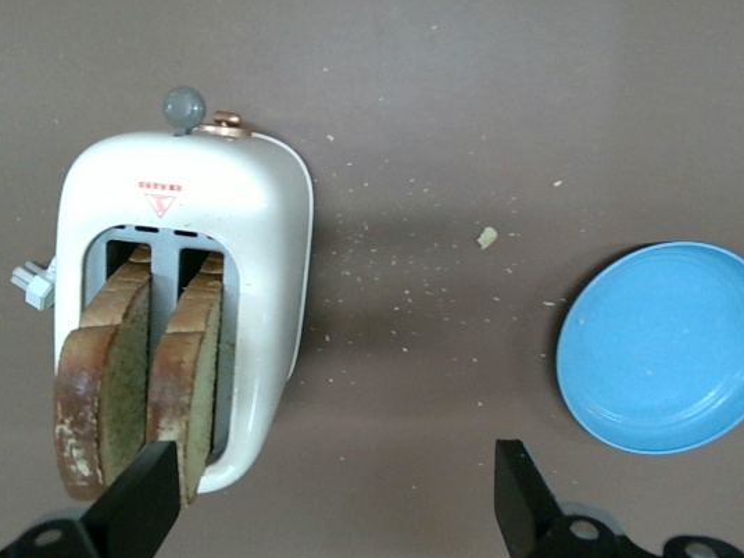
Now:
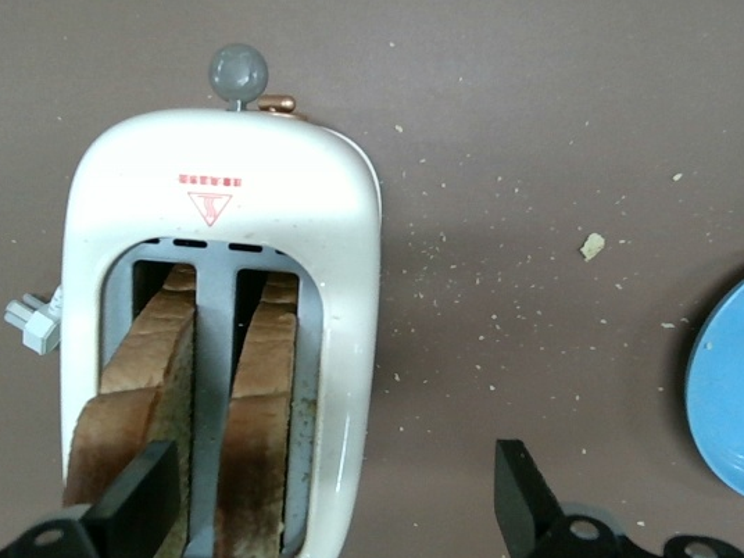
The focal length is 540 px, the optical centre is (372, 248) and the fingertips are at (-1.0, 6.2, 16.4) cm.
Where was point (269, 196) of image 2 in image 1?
[202, 198]
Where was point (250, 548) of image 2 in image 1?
[170, 423]
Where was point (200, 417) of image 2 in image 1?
[154, 352]
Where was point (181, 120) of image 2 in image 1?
[140, 142]
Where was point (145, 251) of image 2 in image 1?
[114, 234]
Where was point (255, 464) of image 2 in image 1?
[174, 371]
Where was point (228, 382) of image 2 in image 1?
[167, 324]
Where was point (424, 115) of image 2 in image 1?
[351, 127]
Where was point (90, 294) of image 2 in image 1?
[76, 263]
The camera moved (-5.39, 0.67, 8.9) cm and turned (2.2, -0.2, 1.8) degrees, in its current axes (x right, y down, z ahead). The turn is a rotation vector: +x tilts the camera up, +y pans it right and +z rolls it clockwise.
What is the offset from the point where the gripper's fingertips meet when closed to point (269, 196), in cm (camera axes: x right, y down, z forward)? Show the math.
Same point in image 1: (202, 198)
Lens distortion: small
Corrected for the turn = (202, 198) rotated by (-2.2, 0.2, -1.8) degrees = (203, 224)
Parallax in x = 203 - 269 = -66 px
Pixels from centre = 203 - 372 = -169 px
Depth = (focal length · move right - pixels from centre · move ahead) / parallax = (540 · (-5.39) - (-169) · 8.9) / (-66) = (-2910.6 - (-1504.1)) / (-66) = -1406.5 / (-66) = 21.3 cm
Right of the camera = (x - centre x) · depth / focal length = (269 - 372) · 21.3 / 540 = -4.1 cm
Down from the camera = (y - centre y) · depth / focal length = (196 - 248) · 21.3 / 540 = -2.1 cm
Offset = (right, down, depth) - fingertips = (-4.1, -2.1, 21.3) - (-1.0, 6.2, 16.4) = (-3.1, -8.3, 4.9) cm
Between the fingers? no
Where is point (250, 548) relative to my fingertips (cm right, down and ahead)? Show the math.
Same point in image 1: (170, 423)
Lens distortion: small
Corrected for the turn = (170, 423) rotated by (-2.2, 0.2, -1.8) degrees = (175, 452)
Parallax in y = 452 - 548 = -96 px
Pixels from centre = 452 - 248 = 204 px
Depth = (focal length · move down - pixels from centre · move ahead) / parallax = (540 · 0.67 - 204 · 8.9) / (-96) = (361.8 - 1815.6) / (-96) = -1453.8 / (-96) = 15.1 cm
Right of the camera = (x - centre x) · depth / focal length = (250 - 372) · 15.1 / 540 = -3.4 cm
Down from the camera = (y - centre y) · depth / focal length = (548 - 248) · 15.1 / 540 = 8.4 cm
Offset = (right, down, depth) - fingertips = (-3.4, 8.4, 15.1) - (-1.0, 6.2, 16.4) = (-2.4, 2.2, -1.3) cm
Between the fingers? no
